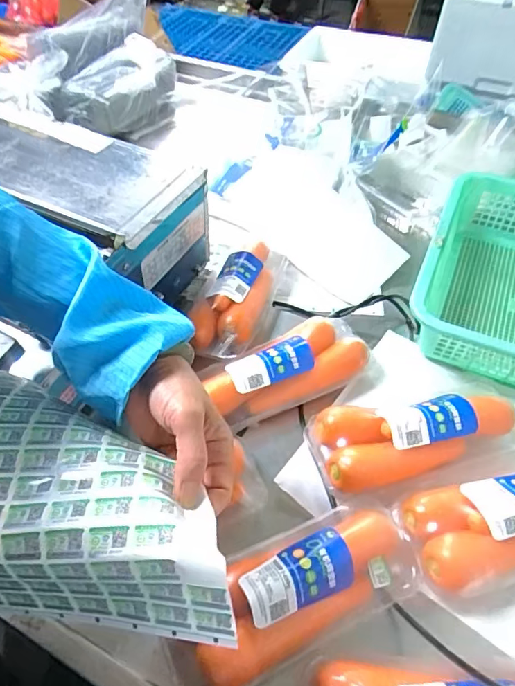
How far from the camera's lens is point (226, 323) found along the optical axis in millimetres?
623

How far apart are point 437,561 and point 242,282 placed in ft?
1.295

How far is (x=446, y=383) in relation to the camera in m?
0.620

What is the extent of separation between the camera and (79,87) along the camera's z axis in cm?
94.9

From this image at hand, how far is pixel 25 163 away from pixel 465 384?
2.073 ft

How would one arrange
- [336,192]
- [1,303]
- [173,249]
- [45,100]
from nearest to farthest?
[1,303] → [173,249] → [336,192] → [45,100]

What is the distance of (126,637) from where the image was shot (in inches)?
16.98

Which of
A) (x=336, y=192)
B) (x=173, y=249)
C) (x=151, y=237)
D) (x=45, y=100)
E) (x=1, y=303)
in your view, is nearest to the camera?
(x=1, y=303)

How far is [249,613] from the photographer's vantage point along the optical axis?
1.334 feet

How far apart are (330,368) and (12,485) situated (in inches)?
15.37

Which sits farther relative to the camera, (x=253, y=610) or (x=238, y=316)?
(x=238, y=316)

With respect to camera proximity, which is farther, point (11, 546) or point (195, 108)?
point (195, 108)

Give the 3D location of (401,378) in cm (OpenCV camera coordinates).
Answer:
(18.3, 4.6, 63.2)

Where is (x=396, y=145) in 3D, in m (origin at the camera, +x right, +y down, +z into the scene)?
(0.264, -0.379, 0.947)

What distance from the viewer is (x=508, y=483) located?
488mm

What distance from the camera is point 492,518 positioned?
45.9cm

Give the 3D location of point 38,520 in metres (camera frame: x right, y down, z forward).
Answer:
(-0.141, 0.114, 0.302)

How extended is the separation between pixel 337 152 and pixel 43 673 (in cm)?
88.5

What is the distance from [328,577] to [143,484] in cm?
20.3

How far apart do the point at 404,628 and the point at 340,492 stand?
0.432 ft

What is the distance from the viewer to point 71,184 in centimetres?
59.0

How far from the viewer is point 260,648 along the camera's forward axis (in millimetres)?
396
